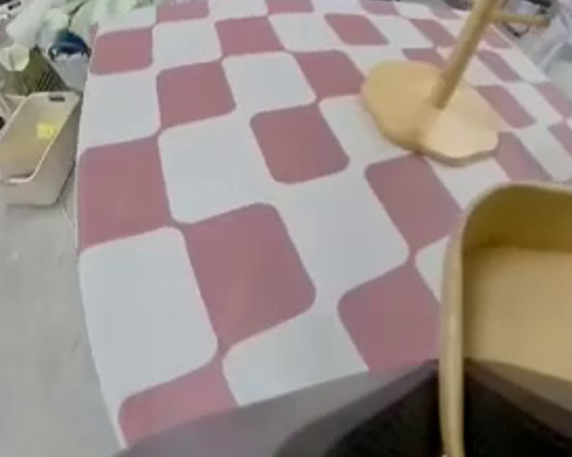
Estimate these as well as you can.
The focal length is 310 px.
Q1. Guess how far pixel (424, 320) is from the lens. In centimetres, please. Roughly is fine. Format: JSON
A1. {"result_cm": 19}

Q2. How far from pixel (399, 57) is pixel (345, 274) (centimetres)? Roughly is fine. Format: JSON
A2. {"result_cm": 30}

Q3. Work out how far pixel (456, 201) is from pixel (318, 174). In centimetres, please. Roughly is fine. Format: JSON
A3. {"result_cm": 12}

Q4. What's the depth of pixel (318, 174) in this frame (centimetres)? Roughly is fine. Format: JSON
A4. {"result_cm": 25}

Q5. Tell me how far into the scene pixel (399, 57) sits, measured from the camera. In centimetres, please. Roughly is fine. Format: JSON
A5. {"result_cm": 35}

